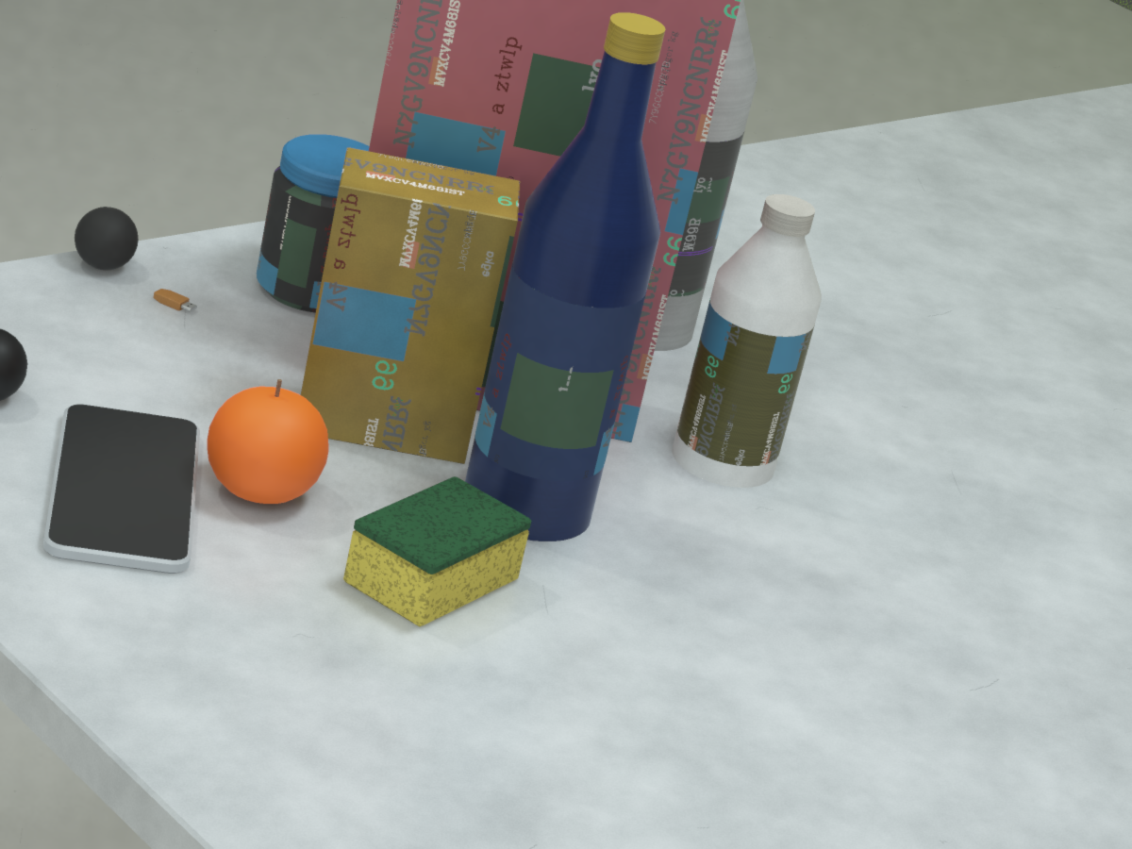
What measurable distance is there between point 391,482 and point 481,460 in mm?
61

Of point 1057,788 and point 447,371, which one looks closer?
point 1057,788

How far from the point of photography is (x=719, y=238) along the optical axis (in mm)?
2111

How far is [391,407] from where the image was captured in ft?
5.641

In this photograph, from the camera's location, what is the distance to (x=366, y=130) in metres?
3.998

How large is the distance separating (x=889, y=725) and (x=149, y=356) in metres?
0.509

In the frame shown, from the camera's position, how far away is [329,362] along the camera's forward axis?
1.706 metres

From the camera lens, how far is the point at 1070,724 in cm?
161.9

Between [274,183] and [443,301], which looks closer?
[443,301]

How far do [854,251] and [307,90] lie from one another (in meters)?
2.050

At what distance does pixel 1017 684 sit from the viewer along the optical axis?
1645 millimetres

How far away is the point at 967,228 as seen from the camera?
2.224m

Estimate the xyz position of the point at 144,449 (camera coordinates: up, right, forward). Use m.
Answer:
(-0.014, -0.237, 1.658)

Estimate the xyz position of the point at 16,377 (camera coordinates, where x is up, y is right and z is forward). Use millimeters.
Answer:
(26, -311, 1670)

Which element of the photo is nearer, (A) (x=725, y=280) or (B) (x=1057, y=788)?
(B) (x=1057, y=788)

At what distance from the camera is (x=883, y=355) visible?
78.46 inches

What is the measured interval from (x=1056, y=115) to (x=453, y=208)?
965 millimetres
